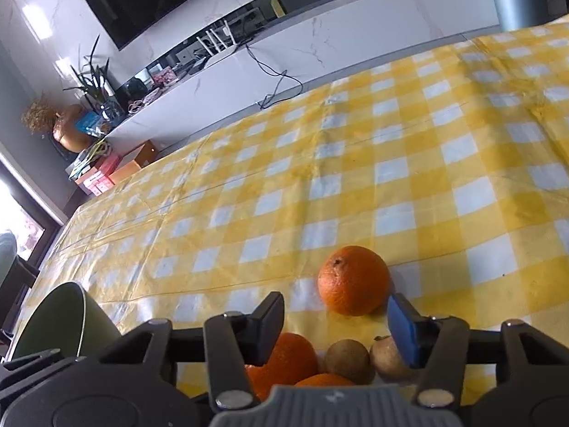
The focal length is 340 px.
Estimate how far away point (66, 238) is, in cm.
59.9
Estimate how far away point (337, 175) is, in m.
0.319
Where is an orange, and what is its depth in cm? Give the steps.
Position in the image: (355, 281)
Edges: (323, 301), (383, 261)
Size in the image = √((383 - 323)² + (301 - 261)²) = 72 px
Physical size ≈ 4.4 cm
Distance from the camera = focal length × physical size / size in the image = 340 × 4.4 / 72 = 20.8 cm
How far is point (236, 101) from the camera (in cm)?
171.0
